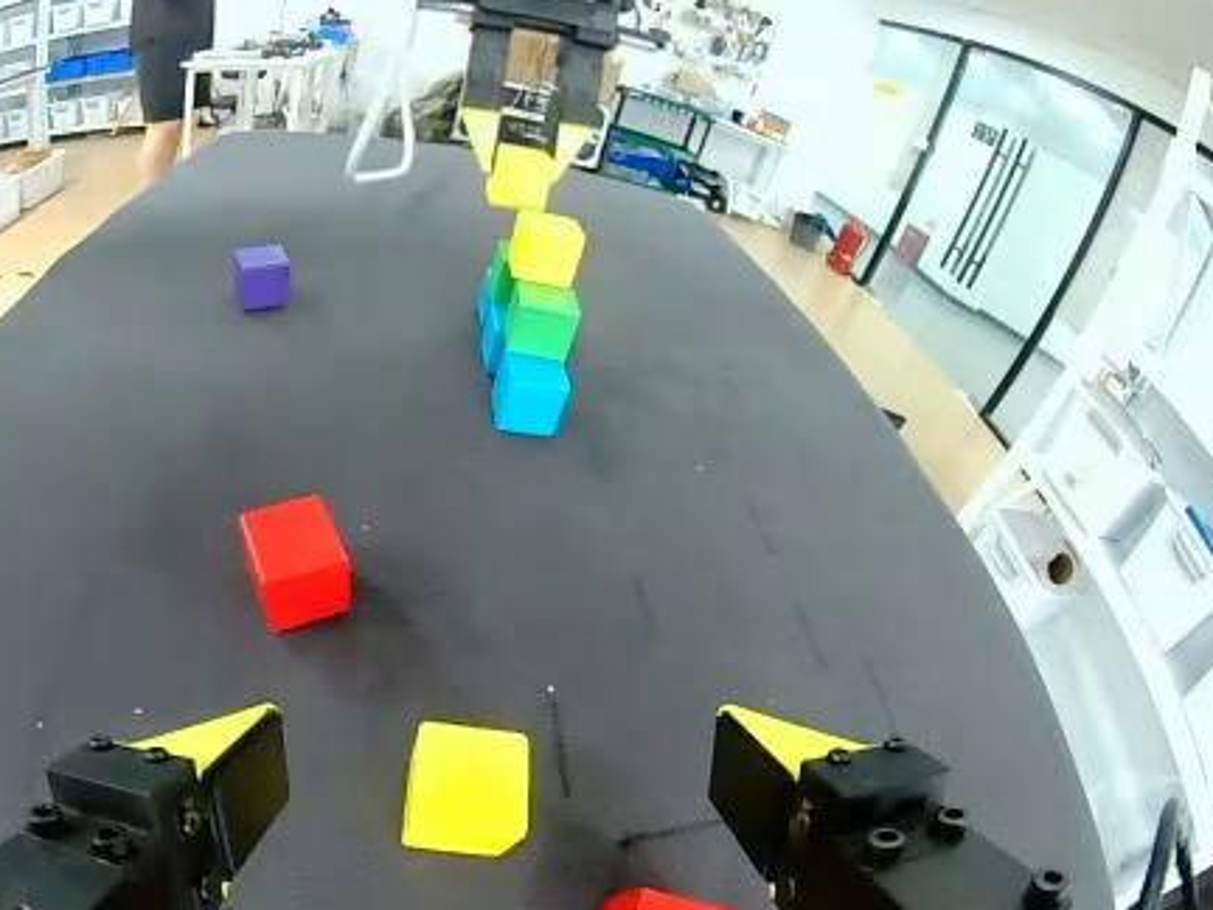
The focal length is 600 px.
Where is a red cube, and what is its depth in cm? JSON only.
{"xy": [299, 563], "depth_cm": 17.5}
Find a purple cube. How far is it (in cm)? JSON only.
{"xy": [262, 268], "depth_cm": 30.0}
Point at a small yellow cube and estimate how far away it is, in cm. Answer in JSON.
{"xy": [523, 178], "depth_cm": 28.7}
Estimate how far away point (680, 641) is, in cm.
22.6
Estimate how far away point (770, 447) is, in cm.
33.8
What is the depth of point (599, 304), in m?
0.415
